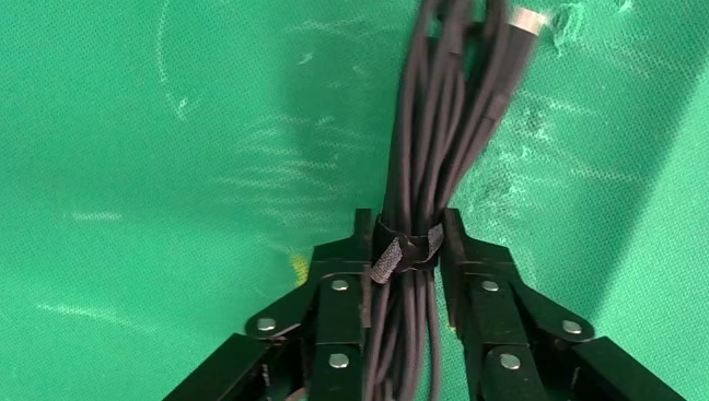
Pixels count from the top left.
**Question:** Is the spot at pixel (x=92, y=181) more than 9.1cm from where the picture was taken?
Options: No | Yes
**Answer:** Yes

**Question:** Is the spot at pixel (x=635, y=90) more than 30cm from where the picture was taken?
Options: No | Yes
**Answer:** No

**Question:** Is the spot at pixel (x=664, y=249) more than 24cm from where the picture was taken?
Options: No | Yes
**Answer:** No

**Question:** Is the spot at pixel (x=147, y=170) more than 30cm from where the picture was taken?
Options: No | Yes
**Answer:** No

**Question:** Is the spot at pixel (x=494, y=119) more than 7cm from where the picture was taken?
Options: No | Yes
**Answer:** Yes

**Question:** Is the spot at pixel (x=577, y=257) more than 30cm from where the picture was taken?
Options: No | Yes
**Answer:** No

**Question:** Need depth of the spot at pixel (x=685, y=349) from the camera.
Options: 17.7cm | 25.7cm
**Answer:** 17.7cm

